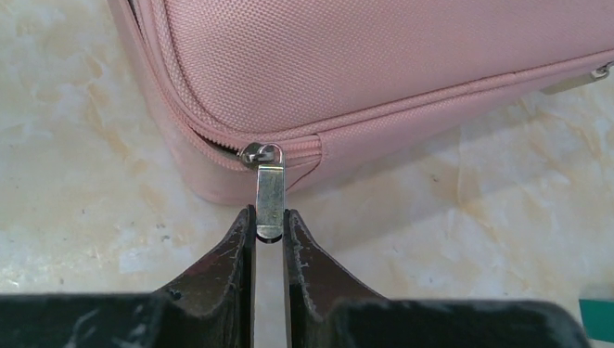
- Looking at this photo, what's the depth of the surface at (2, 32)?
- 21.2 cm
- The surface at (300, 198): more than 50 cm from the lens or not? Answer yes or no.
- no
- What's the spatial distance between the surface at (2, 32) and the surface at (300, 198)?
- 19.5 cm
